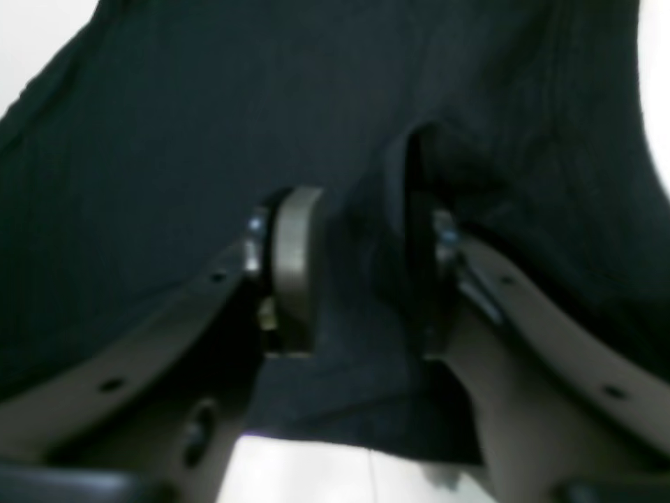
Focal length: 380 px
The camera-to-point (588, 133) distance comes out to 121 mm.
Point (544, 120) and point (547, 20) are 36 mm apart.
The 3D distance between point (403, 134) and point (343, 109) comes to 36 mm.
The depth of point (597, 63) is 119 mm.
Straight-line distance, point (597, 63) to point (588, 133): 23 mm.
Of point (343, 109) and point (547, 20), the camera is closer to point (547, 20).
